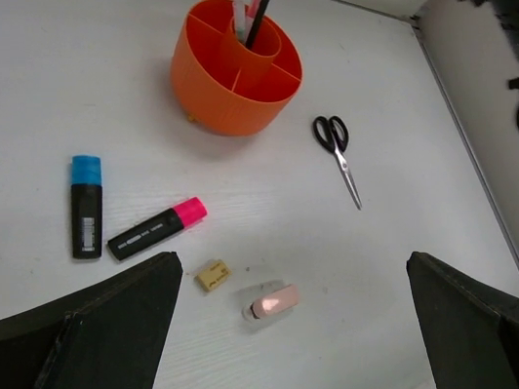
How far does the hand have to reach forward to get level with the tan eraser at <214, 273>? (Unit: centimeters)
13.1 cm
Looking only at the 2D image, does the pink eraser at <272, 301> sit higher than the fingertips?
Nope
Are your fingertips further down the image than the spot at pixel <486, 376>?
Nope
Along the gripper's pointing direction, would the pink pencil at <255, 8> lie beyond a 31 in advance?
Nope
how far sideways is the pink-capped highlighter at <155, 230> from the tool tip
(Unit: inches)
Left by 5.9 in
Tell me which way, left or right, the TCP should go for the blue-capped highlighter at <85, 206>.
Left
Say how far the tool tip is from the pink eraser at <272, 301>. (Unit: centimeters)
26.8 cm
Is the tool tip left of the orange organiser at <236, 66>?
Nope
